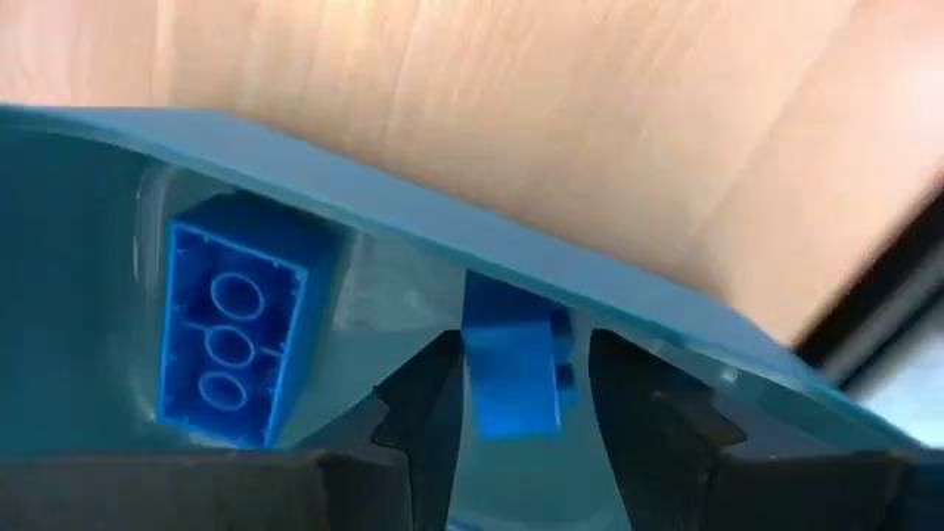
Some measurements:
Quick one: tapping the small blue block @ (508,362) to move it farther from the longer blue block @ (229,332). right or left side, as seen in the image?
left
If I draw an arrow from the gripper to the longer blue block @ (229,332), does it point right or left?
left
